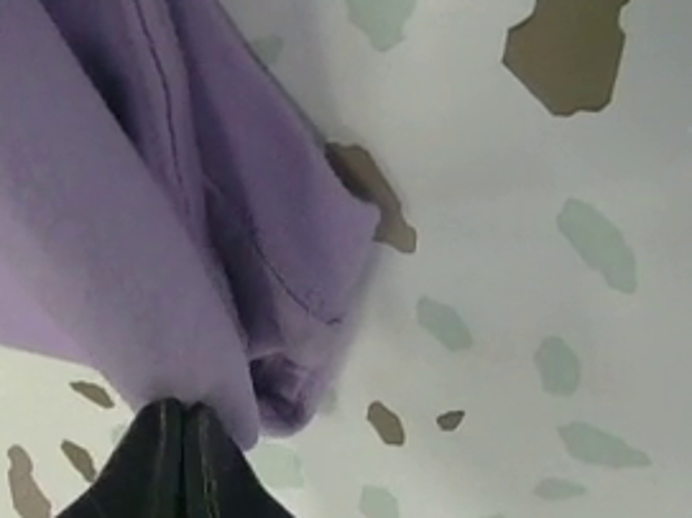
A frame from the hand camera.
In this image, the depth of the point at x=667, y=34 is roughly 129mm.
The camera sees the point at x=37, y=338 at a depth of 191mm.
The distance from the camera to the point at x=478, y=116 is 143mm.
The camera is separated from the point at x=259, y=460 by 201mm.
